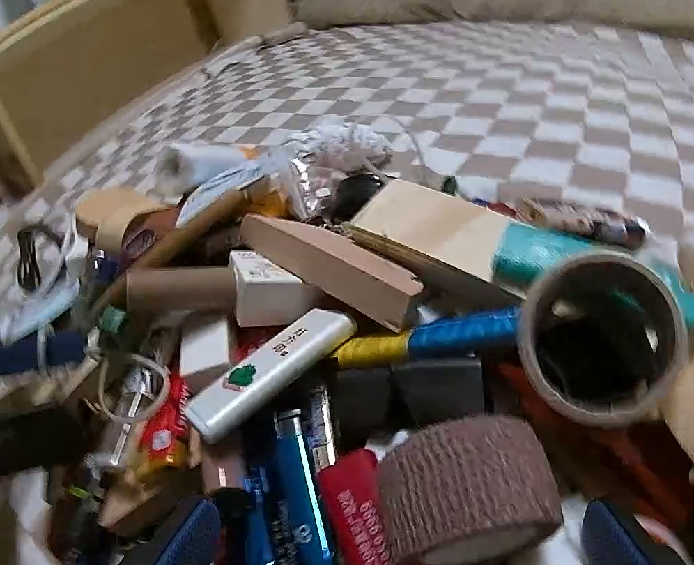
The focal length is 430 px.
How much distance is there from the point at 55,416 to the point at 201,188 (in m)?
0.218

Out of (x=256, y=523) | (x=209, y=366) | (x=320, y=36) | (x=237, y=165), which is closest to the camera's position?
(x=256, y=523)

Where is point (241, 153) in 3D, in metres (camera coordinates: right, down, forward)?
(-0.089, -0.111, 0.344)

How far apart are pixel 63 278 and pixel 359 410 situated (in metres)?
0.270

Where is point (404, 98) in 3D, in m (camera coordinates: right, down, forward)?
(0.056, -0.204, 0.440)

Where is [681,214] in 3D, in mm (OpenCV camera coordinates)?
(198, -54, 203)

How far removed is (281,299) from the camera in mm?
169

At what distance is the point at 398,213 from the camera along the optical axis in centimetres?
17.0

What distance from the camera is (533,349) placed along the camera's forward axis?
9.7 centimetres

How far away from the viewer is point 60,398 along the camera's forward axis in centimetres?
18.6

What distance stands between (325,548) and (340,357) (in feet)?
0.221

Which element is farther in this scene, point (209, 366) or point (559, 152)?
point (559, 152)

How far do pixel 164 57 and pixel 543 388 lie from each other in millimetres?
1167

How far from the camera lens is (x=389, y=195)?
7.06 inches

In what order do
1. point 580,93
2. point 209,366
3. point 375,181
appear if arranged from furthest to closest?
point 580,93, point 375,181, point 209,366

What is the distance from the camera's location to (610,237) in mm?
177

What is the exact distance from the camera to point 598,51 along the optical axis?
18.84 inches

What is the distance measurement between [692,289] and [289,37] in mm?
943

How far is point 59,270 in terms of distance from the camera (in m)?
0.277

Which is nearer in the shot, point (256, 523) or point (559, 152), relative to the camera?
point (256, 523)

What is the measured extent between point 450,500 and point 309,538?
0.202 feet

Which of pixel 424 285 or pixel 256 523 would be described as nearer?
pixel 256 523

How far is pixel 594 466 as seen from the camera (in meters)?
0.103
